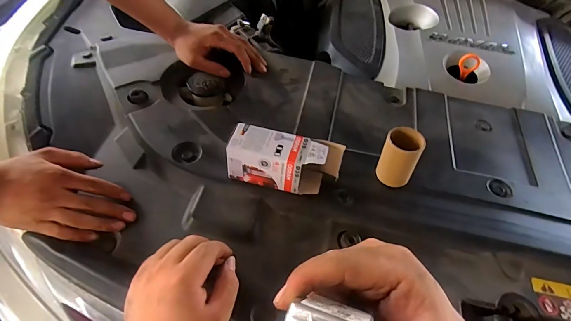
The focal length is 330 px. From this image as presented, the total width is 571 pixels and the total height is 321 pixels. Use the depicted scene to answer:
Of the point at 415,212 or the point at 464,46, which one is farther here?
the point at 464,46

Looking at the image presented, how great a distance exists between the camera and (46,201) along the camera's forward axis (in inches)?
14.29

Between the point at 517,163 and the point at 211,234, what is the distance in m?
0.44

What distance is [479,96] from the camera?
0.59m

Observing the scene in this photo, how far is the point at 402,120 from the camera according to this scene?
0.50 meters

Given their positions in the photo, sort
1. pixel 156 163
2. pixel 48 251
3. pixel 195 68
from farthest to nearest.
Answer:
pixel 195 68 → pixel 156 163 → pixel 48 251

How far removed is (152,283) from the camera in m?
0.29

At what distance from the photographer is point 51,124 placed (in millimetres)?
454

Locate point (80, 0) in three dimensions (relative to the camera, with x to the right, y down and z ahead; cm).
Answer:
(-38.2, -29.8, 60.8)

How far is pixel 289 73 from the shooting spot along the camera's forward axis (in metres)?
0.54

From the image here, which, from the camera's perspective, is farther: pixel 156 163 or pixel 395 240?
pixel 156 163

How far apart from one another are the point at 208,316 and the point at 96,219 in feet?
0.62

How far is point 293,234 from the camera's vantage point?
0.39 m

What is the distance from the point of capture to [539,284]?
36.4 cm

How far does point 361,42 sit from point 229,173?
0.43m

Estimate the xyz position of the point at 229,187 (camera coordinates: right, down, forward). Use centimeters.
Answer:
(-7.1, 3.4, 41.3)

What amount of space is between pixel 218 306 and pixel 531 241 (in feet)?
1.21

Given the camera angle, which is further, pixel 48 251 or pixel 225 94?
pixel 225 94

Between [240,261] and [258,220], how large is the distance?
0.05 m

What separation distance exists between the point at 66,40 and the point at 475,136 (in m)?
0.68

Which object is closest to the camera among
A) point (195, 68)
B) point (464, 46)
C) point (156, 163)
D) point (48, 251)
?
point (48, 251)

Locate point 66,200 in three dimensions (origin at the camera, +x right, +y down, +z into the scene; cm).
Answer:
(-24.9, 4.6, 37.0)

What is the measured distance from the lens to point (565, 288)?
36.3 cm
